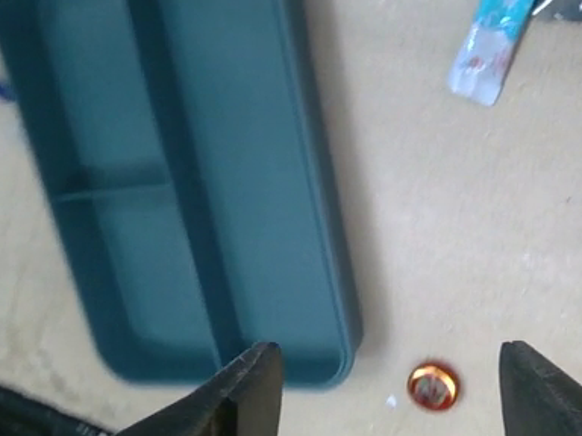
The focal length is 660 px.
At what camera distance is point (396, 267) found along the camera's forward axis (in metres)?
0.311

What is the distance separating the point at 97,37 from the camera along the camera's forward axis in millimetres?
353

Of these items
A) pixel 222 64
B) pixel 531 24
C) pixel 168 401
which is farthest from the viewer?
pixel 168 401

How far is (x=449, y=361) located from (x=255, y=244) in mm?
114

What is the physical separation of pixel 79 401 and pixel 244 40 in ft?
0.866

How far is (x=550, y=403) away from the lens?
9.6cm

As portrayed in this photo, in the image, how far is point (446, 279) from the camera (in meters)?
0.301

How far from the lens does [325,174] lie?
0.982ft

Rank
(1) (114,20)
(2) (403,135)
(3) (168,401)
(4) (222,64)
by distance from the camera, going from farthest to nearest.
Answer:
1. (3) (168,401)
2. (1) (114,20)
3. (4) (222,64)
4. (2) (403,135)

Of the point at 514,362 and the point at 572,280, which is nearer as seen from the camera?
the point at 514,362

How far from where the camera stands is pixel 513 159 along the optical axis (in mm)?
273

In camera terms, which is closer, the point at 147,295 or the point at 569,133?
the point at 569,133

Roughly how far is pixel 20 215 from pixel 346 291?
0.213m

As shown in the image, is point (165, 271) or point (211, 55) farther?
point (165, 271)

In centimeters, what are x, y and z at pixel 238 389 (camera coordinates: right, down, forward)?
(-0.9, 2.9, 11.1)

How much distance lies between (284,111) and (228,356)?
0.133 meters

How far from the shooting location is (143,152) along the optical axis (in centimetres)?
36.0

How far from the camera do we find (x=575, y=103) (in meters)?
0.256

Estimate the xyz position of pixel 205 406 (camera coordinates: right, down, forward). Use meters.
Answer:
(-0.013, 0.030, 0.104)

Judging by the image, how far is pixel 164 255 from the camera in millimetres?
373

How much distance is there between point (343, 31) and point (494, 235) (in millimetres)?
111

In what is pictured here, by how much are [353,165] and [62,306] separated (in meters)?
0.217

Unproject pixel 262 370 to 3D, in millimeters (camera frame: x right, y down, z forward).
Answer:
(-5, 29, 127)
